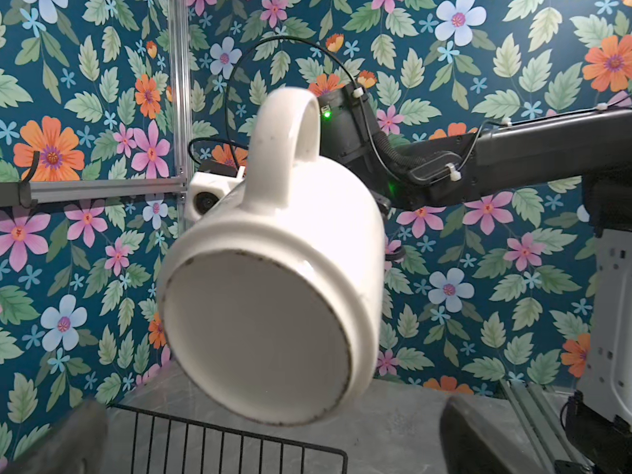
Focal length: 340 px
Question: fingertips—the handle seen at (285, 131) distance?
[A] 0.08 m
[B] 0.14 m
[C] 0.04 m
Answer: [A] 0.08 m

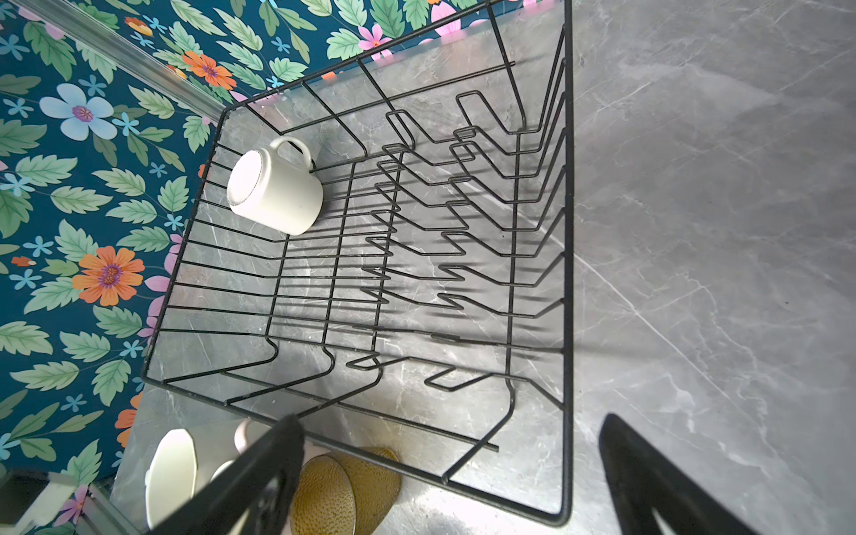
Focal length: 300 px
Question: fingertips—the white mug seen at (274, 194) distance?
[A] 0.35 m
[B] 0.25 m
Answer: [A] 0.35 m

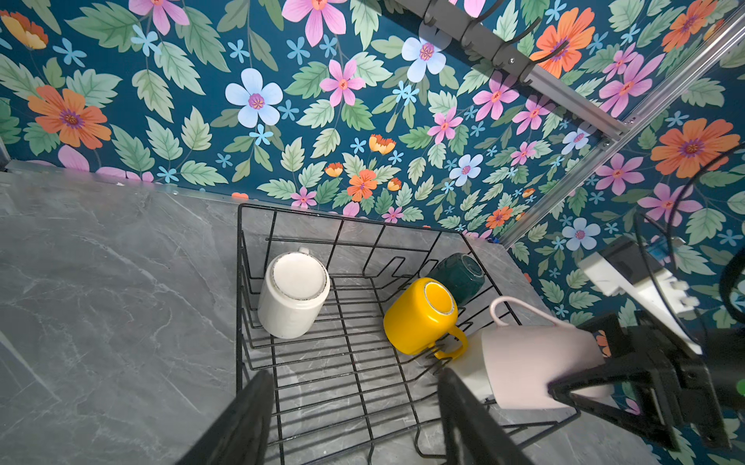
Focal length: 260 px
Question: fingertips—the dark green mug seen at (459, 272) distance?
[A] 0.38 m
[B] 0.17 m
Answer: [A] 0.38 m

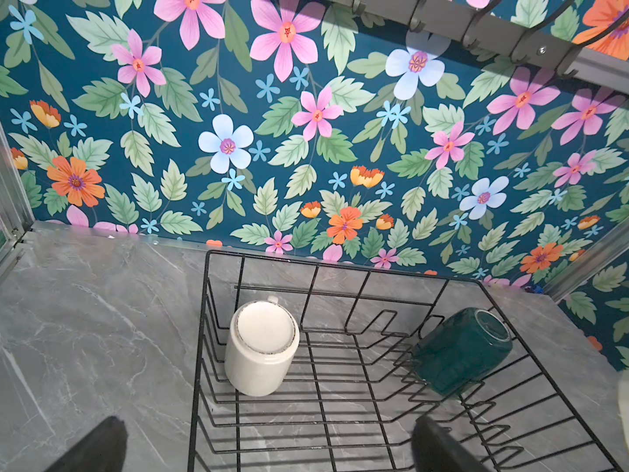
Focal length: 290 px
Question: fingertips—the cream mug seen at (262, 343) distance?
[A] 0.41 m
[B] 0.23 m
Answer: [B] 0.23 m

